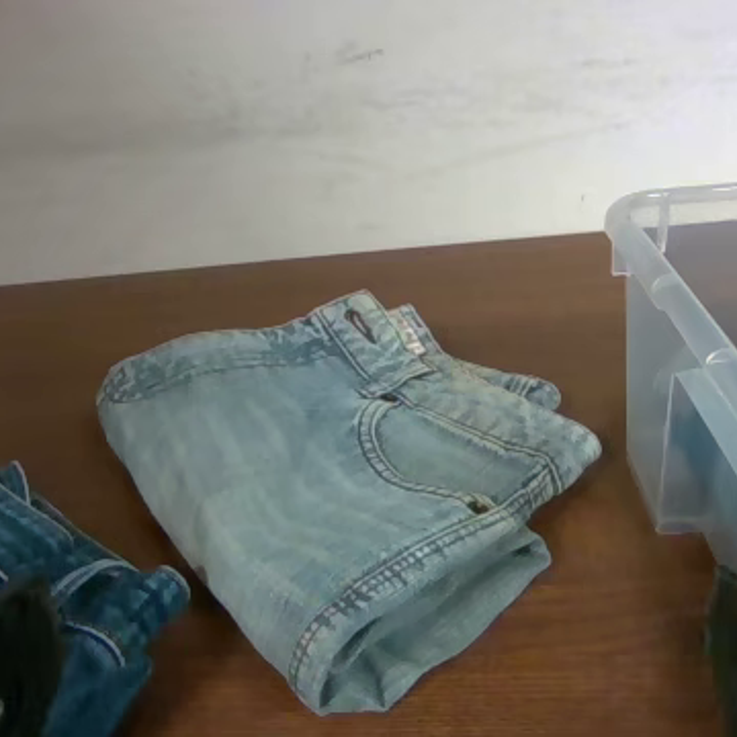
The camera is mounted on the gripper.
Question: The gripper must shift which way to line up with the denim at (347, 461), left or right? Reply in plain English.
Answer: Left!

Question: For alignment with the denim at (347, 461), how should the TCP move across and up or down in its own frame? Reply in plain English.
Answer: Go 20 millimetres to the left and 115 millimetres down.

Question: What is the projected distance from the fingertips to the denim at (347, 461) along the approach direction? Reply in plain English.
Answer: About 208 millimetres.

